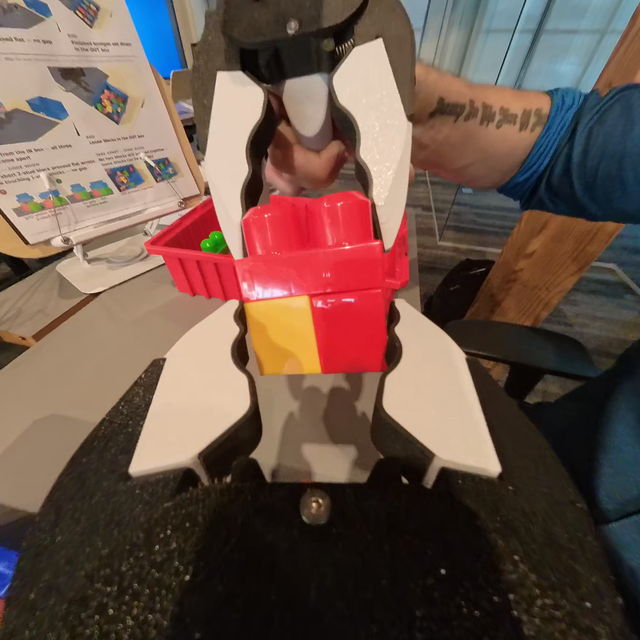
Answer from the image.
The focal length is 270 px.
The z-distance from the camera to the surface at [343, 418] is 0.334 metres.
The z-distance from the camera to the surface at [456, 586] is 0.040 metres.
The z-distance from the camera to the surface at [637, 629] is 0.208 metres.
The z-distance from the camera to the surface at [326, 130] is 0.162 metres.
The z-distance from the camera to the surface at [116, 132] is 0.432 metres.
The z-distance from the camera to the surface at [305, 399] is 0.352 metres.
